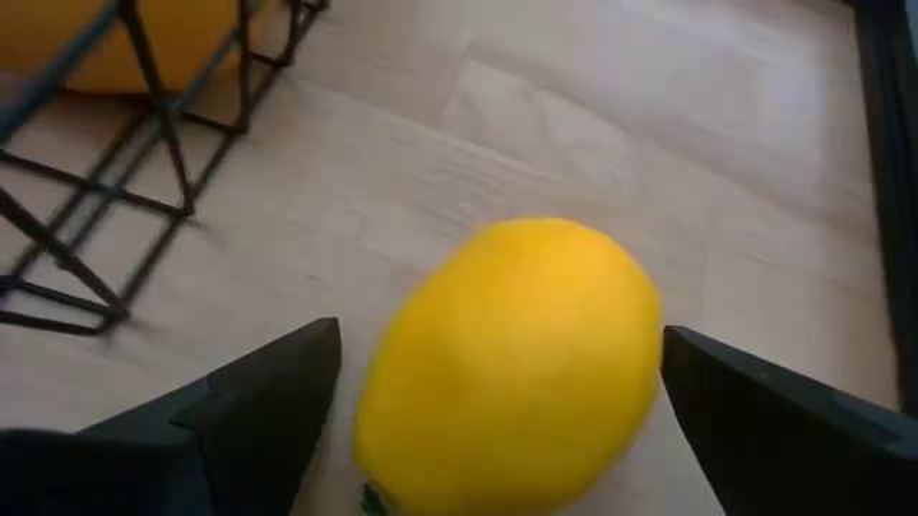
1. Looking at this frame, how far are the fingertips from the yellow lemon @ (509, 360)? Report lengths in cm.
The distance from the fingertips to the yellow lemon @ (509, 360) is 3.9 cm.
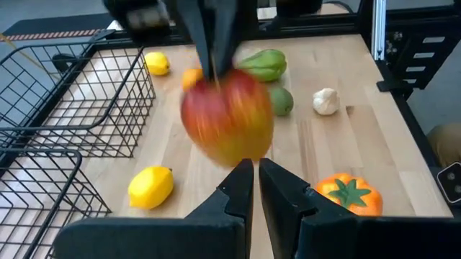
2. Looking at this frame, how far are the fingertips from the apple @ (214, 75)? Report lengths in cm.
The distance from the fingertips to the apple @ (214, 75) is 9.1 cm.
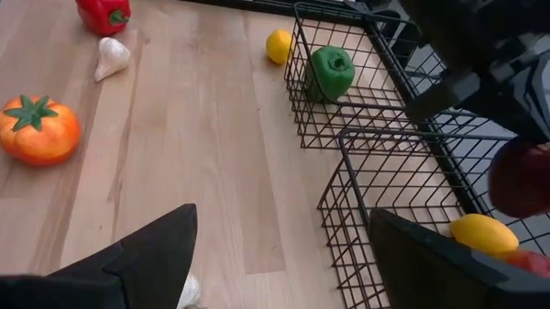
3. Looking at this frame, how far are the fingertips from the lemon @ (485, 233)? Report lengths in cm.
The distance from the fingertips to the lemon @ (485, 233) is 38.8 cm.
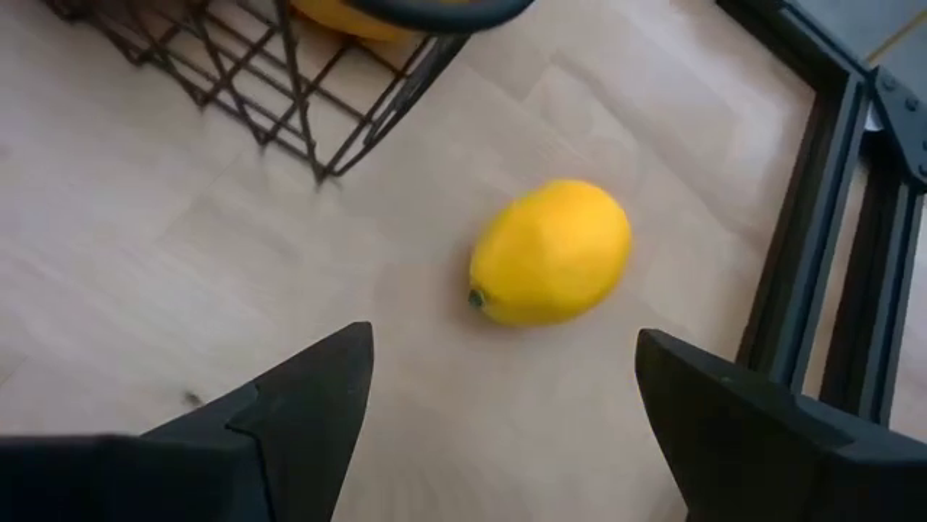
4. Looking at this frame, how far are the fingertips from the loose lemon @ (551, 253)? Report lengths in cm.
The distance from the fingertips to the loose lemon @ (551, 253) is 5.3 cm.
